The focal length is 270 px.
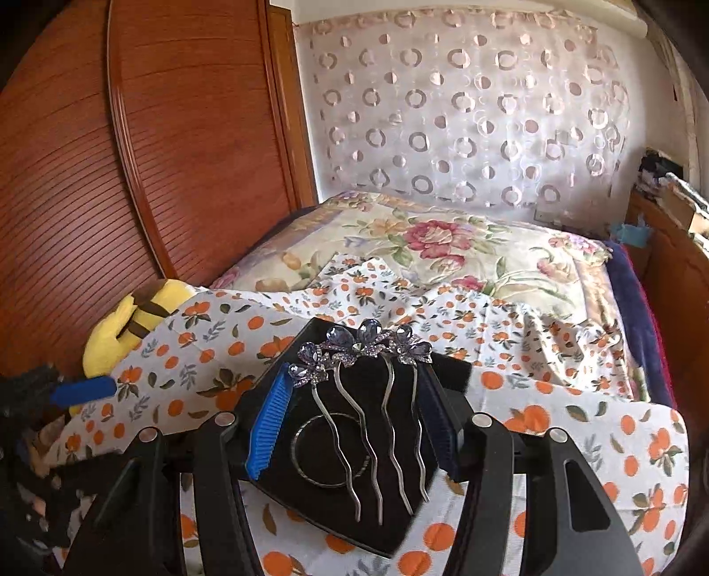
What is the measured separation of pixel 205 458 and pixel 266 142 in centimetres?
121.9

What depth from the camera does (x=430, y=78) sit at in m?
1.294

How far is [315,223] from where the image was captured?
108.3 cm

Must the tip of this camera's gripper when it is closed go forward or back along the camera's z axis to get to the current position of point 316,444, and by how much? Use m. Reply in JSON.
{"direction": "forward", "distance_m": 0.046}

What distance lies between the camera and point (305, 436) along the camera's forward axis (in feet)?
0.593

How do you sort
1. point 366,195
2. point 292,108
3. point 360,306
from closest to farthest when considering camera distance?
point 360,306 < point 366,195 < point 292,108

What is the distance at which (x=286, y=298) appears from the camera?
0.564 metres

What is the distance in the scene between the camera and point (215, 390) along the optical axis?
0.233 m

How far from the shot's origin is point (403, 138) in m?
1.662

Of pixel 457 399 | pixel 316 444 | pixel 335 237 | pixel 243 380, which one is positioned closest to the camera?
pixel 457 399

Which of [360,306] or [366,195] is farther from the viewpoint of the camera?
[366,195]

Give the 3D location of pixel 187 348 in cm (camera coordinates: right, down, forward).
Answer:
(-20.0, 6.0, 28.2)

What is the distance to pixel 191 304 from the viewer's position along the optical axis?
35.5 cm

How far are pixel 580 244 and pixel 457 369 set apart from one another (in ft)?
3.788

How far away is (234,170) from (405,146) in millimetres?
1291

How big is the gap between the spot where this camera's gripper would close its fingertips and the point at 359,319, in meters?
0.535

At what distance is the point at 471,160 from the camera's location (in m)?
1.546

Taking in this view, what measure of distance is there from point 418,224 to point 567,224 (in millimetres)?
1257

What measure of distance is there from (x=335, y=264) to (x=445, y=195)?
1325 mm

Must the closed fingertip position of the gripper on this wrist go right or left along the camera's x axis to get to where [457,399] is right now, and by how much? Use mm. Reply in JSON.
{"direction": "right", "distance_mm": 35}

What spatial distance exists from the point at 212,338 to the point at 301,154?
6.612 feet

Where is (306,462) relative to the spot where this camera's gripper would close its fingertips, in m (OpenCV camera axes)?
(-0.034, 0.078, 0.036)

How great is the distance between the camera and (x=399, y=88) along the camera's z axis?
1428 millimetres

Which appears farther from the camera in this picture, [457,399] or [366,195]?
[366,195]

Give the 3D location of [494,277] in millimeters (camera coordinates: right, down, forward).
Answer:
(431, -67, 752)

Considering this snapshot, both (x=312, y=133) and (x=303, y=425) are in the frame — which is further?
(x=312, y=133)

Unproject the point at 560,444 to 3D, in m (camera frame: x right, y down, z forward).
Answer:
(0.062, 0.043, 0.055)
